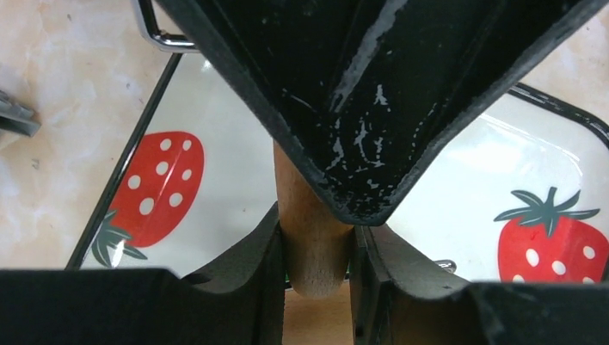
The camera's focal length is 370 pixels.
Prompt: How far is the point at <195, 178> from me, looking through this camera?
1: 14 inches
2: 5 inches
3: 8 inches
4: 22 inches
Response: 3

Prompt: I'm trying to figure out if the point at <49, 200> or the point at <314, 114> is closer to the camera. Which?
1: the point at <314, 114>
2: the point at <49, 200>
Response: 1

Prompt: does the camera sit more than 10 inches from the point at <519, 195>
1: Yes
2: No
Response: 2

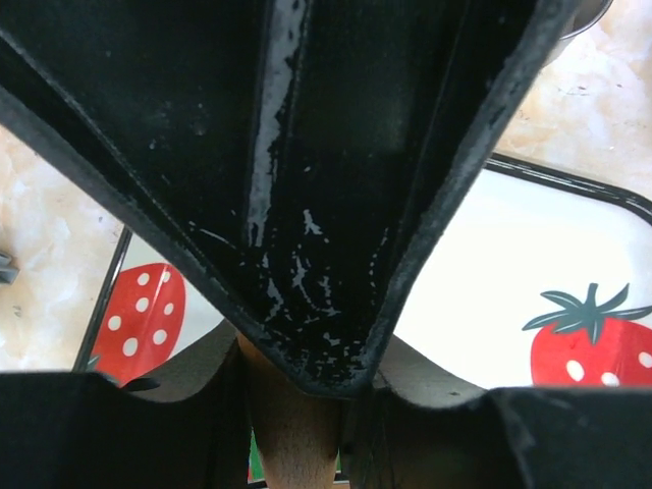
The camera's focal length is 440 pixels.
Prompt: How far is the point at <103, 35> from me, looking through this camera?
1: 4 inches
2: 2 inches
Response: 2

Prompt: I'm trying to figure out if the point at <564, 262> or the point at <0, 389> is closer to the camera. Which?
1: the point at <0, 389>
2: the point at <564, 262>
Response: 1

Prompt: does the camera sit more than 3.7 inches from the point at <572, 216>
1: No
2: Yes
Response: 2

